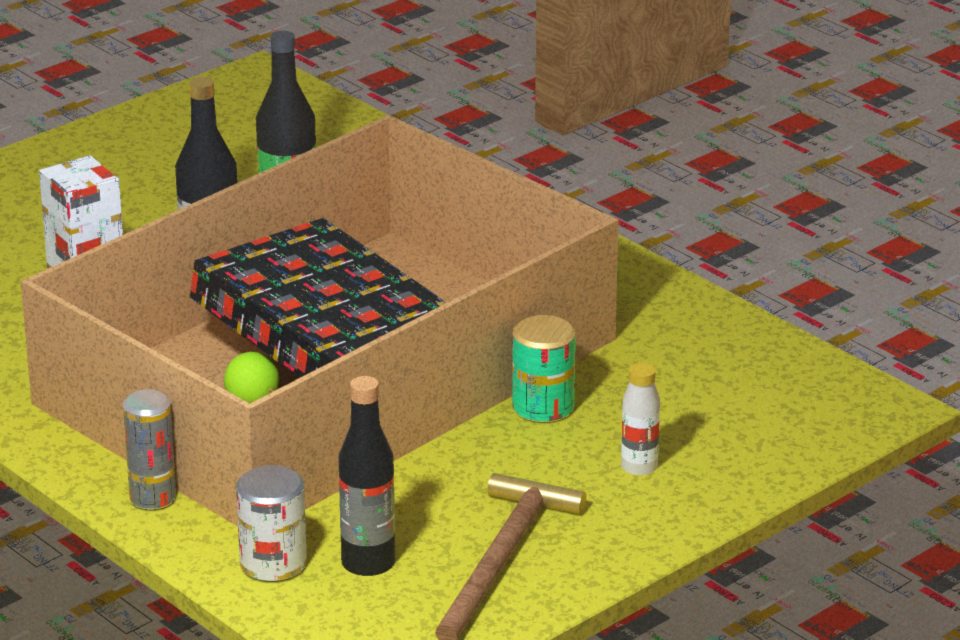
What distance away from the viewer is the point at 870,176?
566.3 centimetres

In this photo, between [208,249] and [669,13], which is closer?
[208,249]

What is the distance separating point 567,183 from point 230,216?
6.112 feet

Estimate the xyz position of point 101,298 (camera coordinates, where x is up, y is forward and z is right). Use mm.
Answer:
(26, 3729, -455)

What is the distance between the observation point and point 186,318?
3851mm

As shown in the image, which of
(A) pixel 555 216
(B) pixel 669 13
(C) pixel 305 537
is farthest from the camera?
(B) pixel 669 13

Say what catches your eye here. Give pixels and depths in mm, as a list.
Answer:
- box [308, 294]: 3684 mm

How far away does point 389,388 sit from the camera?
11.666ft

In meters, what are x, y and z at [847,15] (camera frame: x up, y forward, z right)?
(0.614, 6.256, 0.741)

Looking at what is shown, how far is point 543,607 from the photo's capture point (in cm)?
336.3

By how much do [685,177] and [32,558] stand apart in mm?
1593

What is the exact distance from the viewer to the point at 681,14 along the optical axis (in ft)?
19.34

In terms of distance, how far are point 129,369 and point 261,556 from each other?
299 mm

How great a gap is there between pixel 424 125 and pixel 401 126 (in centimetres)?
186.5

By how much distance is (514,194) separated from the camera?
3.87 meters

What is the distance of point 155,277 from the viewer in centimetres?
378.4

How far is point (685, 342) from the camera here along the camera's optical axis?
3.84 metres

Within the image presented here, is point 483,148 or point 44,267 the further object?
point 483,148
